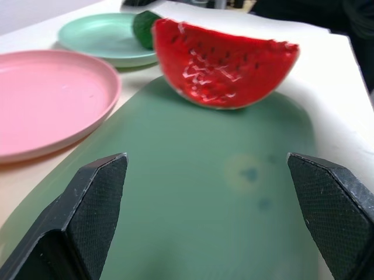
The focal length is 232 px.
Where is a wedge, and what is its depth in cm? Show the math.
Location: (225, 64)
Edge pixels: (157, 57), (282, 80)
Span in pixels = sqrt((282 - 157)^2 + (80 - 57)^2) = 127 px
Actual span: about 13.8 cm
Distance = focal length * actual span / span in pixels = 232 * 13.8 / 127 = 25.2 cm
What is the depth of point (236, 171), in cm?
20.7
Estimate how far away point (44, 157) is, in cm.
20.7
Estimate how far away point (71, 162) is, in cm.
20.4
